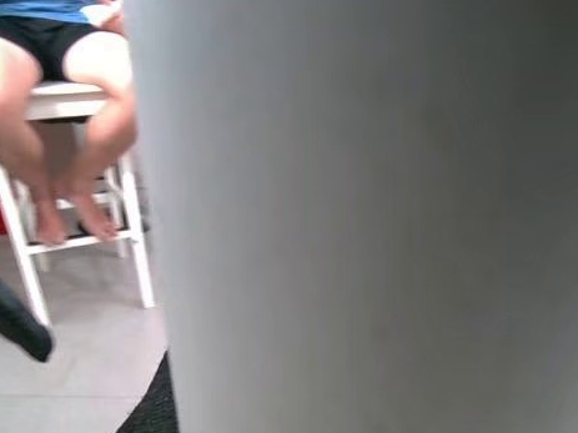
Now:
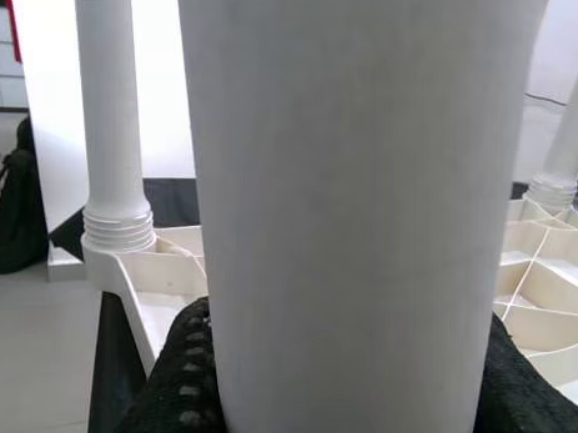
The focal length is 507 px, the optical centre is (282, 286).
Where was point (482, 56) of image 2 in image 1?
out of view
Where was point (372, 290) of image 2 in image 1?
out of view
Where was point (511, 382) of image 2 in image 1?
on the gripper
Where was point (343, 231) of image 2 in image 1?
out of view
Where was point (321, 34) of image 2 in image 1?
out of view
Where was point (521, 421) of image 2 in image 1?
out of view
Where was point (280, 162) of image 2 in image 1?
out of view
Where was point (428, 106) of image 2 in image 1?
out of view
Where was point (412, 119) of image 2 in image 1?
out of view
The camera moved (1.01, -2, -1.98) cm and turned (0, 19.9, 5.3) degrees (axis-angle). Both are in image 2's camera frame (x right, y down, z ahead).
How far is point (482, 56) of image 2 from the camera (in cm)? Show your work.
Match in image 1: out of view, so can't triangulate
Depth ≈ 5.3 cm
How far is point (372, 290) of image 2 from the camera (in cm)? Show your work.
Match in image 1: out of view, so can't triangulate
Depth ≈ 5.1 cm
